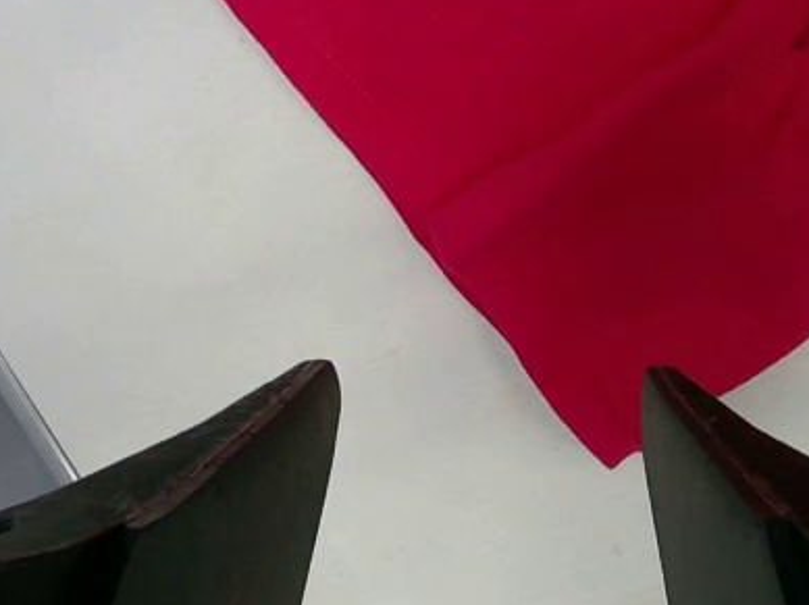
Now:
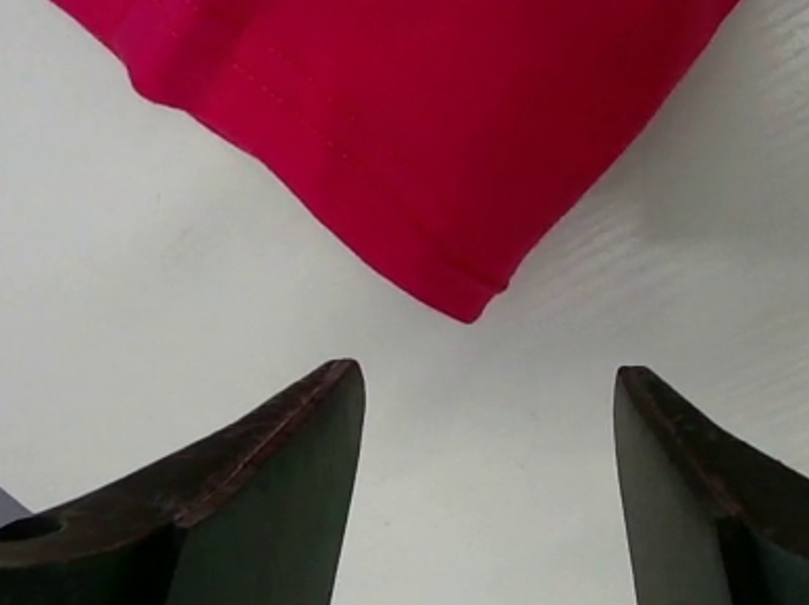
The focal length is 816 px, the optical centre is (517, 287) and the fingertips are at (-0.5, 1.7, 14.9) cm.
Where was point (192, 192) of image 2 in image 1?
[410, 324]
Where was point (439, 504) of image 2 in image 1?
out of view
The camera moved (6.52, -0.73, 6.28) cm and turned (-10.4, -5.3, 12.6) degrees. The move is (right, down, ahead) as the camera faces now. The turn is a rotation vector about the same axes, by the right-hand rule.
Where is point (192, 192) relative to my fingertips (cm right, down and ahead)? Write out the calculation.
Same point in image 1: (410, 324)
Lens distortion: small
Corrected for the turn = (410, 324) rotated by (10.4, 5.3, -12.6) degrees = (480, 191)
Disparity in x = 480 - 192 = 288 px
Pixels from centre = 480 - 517 = -37 px
Depth = (focal length * move right - pixels from centre * move ahead) / disparity = (816 * 6.52 - (-37) * 6.28) / 288 = (5320.32 - (-232.36)) / 288 = 5552.68 / 288 = 19.3 cm
Right of the camera = (x - centre x) * depth / focal length = (192 - 517) * 19.3 / 816 = -7.7 cm
Down from the camera = (y - centre y) * depth / focal length = (192 - 287) * 19.3 / 816 = -2.2 cm
Offset = (right, down, depth) - fingertips = (-7.7, -2.2, 19.3) - (-0.5, 1.7, 14.9) = (-7.2, -3.9, 4.4) cm
Between the fingers? no
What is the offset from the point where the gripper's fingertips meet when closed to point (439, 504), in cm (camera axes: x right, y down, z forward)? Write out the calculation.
Same point in image 1: out of view, so can't triangulate
Depth: about 23.1 cm
Right of the camera = (x - centre x) * depth / focal length = (439 - 517) * 23.1 / 816 = -2.2 cm
Down from the camera = (y - centre y) * depth / focal length = (504 - 287) * 23.1 / 816 = 6.1 cm
Offset = (right, down, depth) - fingertips = (-2.2, 6.1, 23.1) - (-0.5, 1.7, 14.9) = (-1.7, 4.4, 8.2) cm
Between the fingers? no
